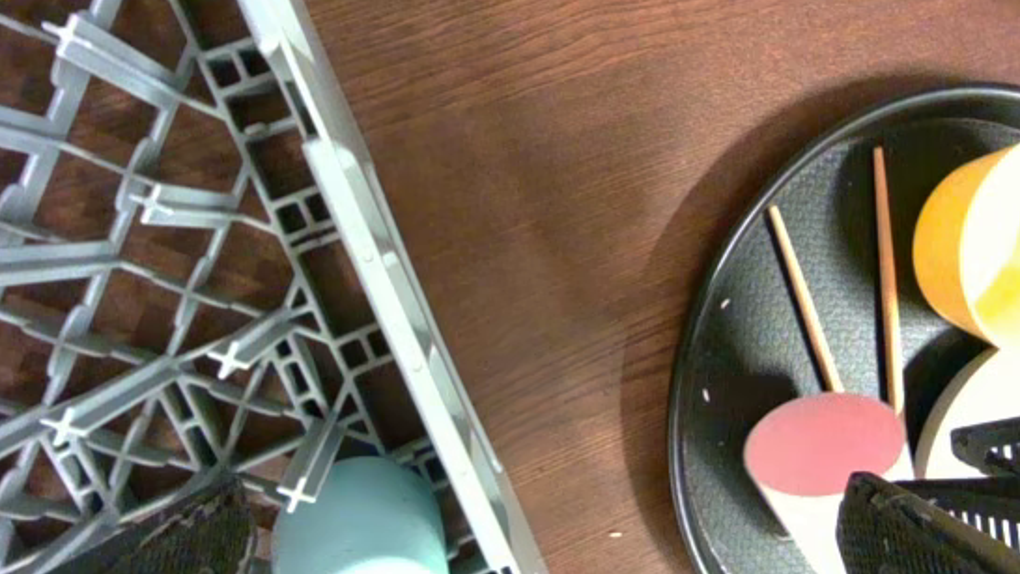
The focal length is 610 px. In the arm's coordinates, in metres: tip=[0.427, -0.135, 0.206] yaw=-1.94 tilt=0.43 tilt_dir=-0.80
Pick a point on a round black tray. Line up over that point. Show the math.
Round black tray: pixel (742, 365)
Where the gripper would land: (468, 332)
Offset right in the picture ≈ 0.152 m
Offset up in the picture ≈ -0.021 m
Picture right, in the arm's axes = (cos(yaw), sin(yaw)) = (cos(-1.94), sin(-1.94)) = (-0.361, -0.933)
Picture up, in the arm's axes = (-sin(yaw), cos(yaw)) = (0.933, -0.361)
Move = offset right * picture right + offset up * picture up = 0.152 * (-0.361, -0.933) + (-0.021) * (0.933, -0.361) = (-0.074, -0.134) m
Target = tip + move = (0.427, -0.135) + (-0.074, -0.134) = (0.353, -0.269) m
Distance to move = sqrt((-0.074)^2 + (-0.134)^2) = 0.153 m
Lined up already (within 0.02 m)? 0.153 >= 0.02, so no
